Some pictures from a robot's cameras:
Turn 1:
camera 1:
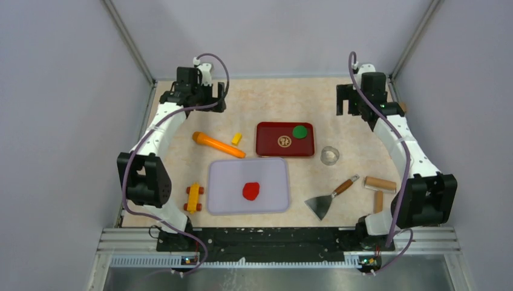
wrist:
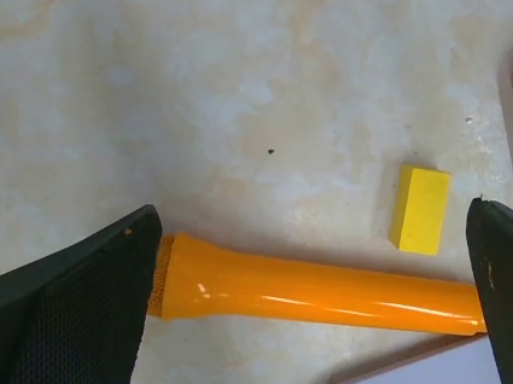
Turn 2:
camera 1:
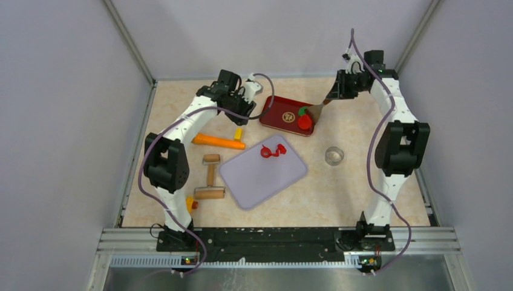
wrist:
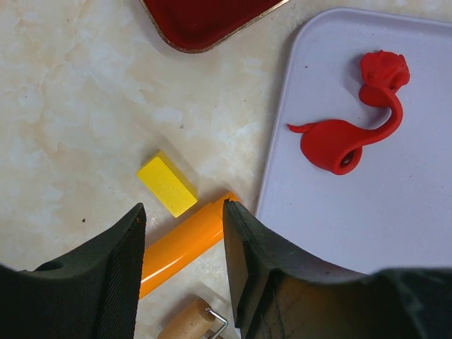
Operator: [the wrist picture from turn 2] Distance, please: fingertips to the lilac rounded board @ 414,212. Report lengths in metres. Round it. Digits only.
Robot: 0.23
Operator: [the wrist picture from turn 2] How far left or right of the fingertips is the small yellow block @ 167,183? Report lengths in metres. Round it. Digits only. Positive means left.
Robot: 0.02
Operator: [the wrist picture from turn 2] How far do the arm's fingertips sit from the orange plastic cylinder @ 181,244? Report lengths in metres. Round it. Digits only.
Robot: 0.11
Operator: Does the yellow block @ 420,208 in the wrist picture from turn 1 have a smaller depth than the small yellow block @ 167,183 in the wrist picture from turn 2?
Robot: Nope
